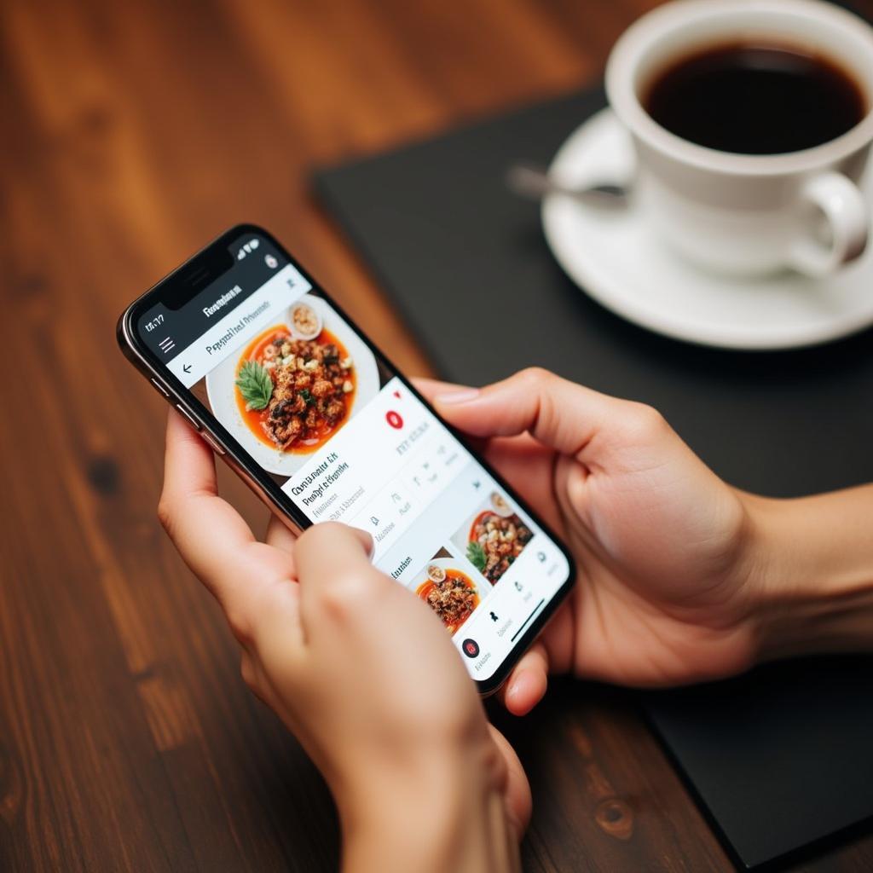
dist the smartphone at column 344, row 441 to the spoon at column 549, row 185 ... 5.4 in
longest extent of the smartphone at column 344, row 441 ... 5.8 in
